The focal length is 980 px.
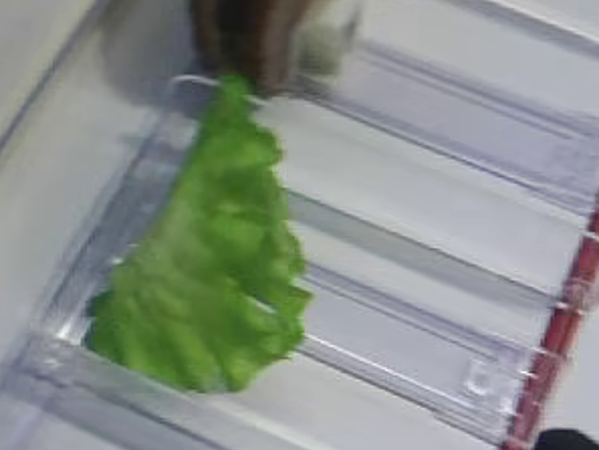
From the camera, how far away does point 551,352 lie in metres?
0.370

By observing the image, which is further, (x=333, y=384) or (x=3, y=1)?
(x=3, y=1)

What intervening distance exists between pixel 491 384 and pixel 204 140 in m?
0.142

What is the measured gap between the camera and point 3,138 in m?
0.399

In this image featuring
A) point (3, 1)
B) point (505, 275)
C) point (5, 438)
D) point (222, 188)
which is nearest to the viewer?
point (222, 188)

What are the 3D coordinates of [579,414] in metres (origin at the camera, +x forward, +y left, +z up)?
(0.361, -0.102, -0.069)

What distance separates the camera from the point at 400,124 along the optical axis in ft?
1.345

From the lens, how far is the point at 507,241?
15.32 inches

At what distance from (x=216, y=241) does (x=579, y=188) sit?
0.549ft

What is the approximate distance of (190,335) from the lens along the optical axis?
33.1 cm

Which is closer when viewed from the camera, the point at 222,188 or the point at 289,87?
the point at 222,188

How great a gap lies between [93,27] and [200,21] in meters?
0.090

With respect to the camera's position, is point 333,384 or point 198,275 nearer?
point 198,275

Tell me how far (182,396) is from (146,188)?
0.287ft

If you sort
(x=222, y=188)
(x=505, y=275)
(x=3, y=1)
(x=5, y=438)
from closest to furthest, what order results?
1. (x=222, y=188)
2. (x=5, y=438)
3. (x=505, y=275)
4. (x=3, y=1)

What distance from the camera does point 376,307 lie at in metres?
0.375

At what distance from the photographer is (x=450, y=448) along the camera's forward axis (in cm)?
35.3

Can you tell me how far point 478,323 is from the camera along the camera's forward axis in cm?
37.4

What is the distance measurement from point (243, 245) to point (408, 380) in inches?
3.90

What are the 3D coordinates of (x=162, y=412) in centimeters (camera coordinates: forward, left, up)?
(35.5, 5.0, -6.9)

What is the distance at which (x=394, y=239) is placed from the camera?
38.8 cm

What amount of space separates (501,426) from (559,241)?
0.079 m

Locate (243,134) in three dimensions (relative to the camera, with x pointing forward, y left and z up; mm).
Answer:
(298, 17, 27)
